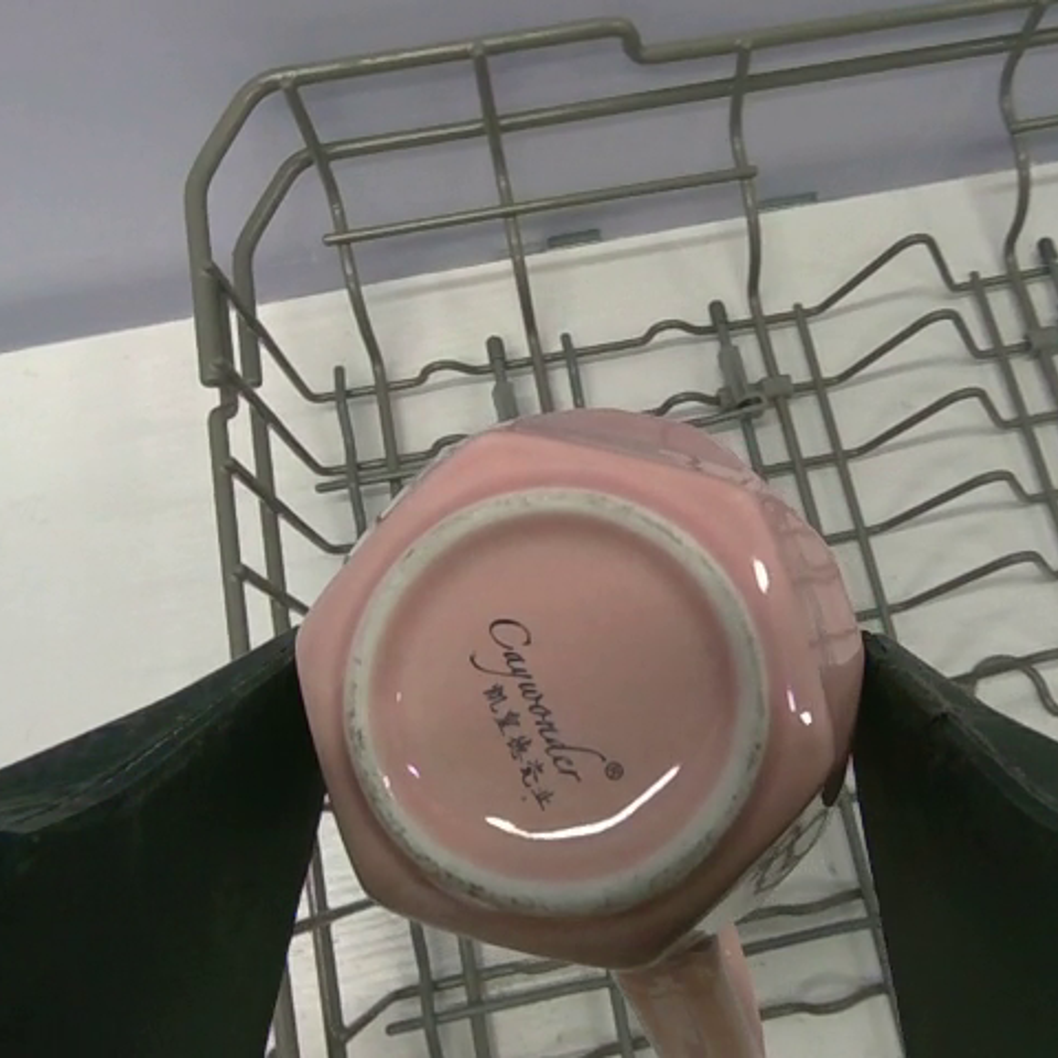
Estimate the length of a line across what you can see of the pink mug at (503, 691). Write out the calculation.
Actual span: about 6.2 cm
Endpoints: (300, 632), (829, 786)
Apparent span = sqrt((829 - 300)^2 + (786 - 632)^2) = 551 px
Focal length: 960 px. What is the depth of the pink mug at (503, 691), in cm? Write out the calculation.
Distance from the camera = focal length * actual span / apparent span = 960 * 6.2 / 551 = 10.8 cm
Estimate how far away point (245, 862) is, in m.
0.10
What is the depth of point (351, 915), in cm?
30.2
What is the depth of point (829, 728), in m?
0.10
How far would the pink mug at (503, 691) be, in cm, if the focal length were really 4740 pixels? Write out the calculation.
Distance from the camera = focal length * actual span / apparent span = 4740 * 6.2 / 551 = 53.3 cm
